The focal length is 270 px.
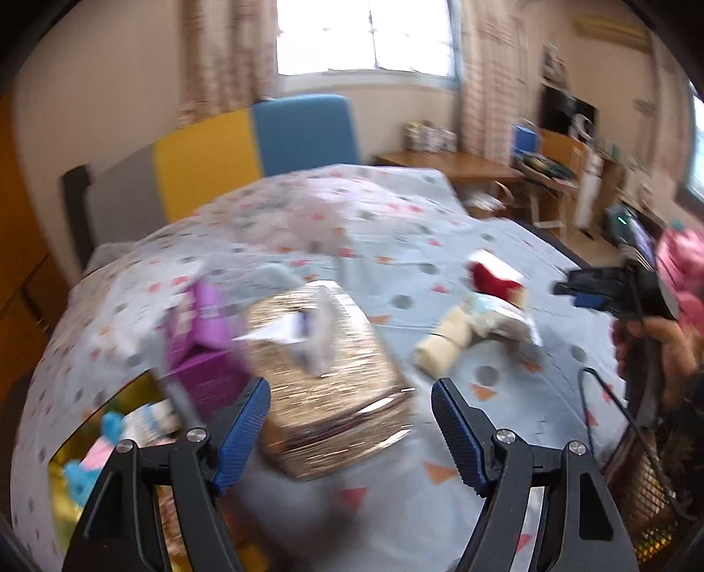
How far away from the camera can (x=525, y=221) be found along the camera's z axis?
1576mm

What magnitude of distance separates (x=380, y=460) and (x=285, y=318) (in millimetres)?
164

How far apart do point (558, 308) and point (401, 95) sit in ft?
4.24

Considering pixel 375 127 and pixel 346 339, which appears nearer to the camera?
pixel 346 339

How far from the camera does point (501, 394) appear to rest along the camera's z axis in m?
0.27

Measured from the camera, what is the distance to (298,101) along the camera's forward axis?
2.505 feet

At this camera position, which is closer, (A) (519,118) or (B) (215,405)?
(B) (215,405)

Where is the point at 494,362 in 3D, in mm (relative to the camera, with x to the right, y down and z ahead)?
(184, 69, 303)

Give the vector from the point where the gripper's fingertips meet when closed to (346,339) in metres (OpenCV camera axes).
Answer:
(-0.002, -0.009, 0.091)

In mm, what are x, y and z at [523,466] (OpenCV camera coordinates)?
(49, 45, 55)

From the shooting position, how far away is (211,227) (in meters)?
0.74

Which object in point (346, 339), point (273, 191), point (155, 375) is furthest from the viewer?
point (273, 191)

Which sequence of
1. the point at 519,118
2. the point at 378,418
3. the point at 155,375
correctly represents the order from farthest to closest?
1. the point at 519,118
2. the point at 155,375
3. the point at 378,418

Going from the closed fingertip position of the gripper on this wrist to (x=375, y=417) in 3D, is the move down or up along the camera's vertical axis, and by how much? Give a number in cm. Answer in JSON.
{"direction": "down", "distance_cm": 4.3}

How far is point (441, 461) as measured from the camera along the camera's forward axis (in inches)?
8.70

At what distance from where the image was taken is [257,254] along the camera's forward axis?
59.4 centimetres

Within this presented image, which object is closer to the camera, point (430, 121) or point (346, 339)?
point (346, 339)

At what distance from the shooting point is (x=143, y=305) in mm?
427

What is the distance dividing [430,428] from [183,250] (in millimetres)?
645

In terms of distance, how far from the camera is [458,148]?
125.4 centimetres

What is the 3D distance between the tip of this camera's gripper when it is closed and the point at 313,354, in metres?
0.08

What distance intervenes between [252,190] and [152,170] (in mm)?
416

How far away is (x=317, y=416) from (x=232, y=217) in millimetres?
754

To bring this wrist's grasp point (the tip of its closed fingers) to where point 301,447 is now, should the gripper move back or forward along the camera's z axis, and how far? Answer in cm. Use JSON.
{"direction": "forward", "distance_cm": 3.6}

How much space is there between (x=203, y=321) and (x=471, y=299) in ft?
1.03

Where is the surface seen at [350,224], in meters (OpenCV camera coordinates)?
(0.001, -0.157, 0.496)

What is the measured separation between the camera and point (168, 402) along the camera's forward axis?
0.770ft
